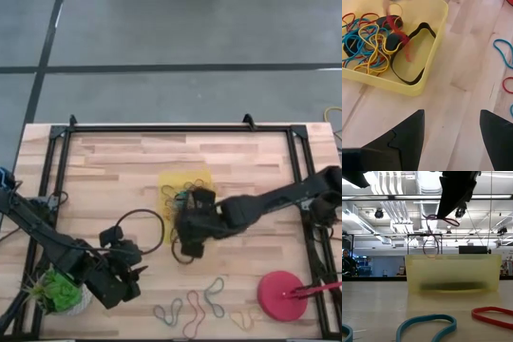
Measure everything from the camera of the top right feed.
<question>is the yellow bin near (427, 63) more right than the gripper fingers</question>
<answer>No</answer>
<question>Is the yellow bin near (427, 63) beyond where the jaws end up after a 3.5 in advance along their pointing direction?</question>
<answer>Yes</answer>
